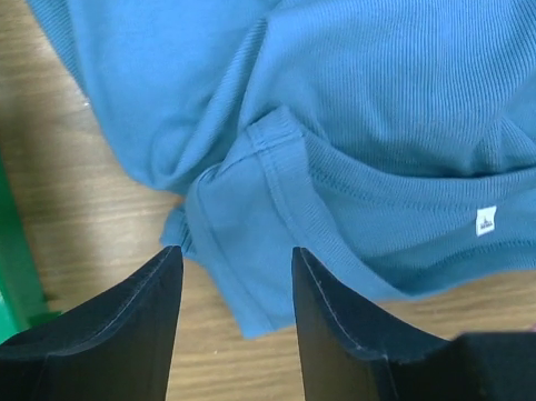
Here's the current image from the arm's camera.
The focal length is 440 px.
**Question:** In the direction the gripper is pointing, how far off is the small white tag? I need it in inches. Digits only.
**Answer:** 2.5

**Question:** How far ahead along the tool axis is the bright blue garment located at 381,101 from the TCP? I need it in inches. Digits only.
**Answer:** 3.3

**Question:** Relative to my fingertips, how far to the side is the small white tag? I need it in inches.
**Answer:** right by 5.2

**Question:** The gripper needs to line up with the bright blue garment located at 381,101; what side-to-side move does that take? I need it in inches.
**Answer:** right by 2.5

